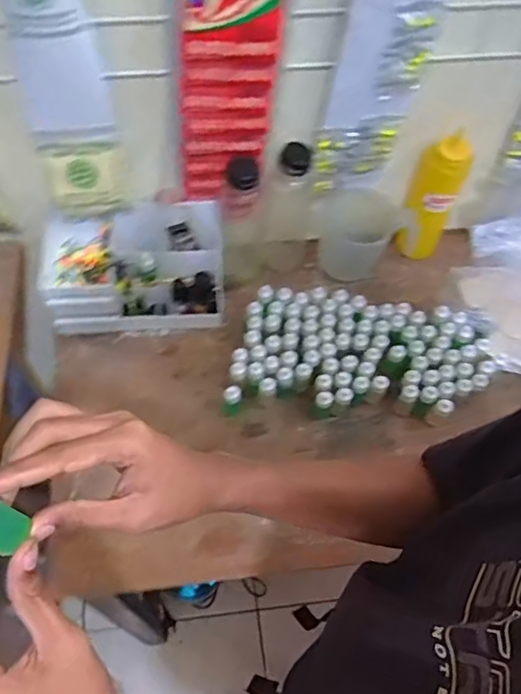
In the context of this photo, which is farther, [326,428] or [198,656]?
[198,656]

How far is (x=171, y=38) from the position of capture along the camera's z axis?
2.080 feet

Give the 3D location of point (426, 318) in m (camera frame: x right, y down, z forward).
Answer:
(0.221, -0.034, 0.803)

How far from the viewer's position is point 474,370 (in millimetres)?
763

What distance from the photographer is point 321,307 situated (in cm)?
81.3

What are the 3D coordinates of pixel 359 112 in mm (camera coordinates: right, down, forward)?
(118, -276, 745)

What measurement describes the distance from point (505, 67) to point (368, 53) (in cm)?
17.3

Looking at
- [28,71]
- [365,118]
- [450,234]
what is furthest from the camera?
[450,234]

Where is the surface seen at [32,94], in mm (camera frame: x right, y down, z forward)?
(-237, -259, 643)

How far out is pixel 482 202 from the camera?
2.913ft

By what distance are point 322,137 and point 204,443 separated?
0.415 meters

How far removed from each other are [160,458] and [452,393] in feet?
1.654

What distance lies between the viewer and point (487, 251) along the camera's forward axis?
0.902m

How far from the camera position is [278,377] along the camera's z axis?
762mm

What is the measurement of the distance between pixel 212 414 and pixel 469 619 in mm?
508

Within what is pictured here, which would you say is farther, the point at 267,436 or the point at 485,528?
the point at 267,436

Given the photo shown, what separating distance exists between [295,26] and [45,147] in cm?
30.5

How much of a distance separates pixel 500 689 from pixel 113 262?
2.186 feet

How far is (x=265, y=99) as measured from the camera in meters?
0.683

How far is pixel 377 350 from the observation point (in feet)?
2.543

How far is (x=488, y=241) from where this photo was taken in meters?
0.903

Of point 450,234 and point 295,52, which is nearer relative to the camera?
point 295,52

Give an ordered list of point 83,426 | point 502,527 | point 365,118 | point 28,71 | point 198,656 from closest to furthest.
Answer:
point 502,527 → point 83,426 → point 28,71 → point 365,118 → point 198,656
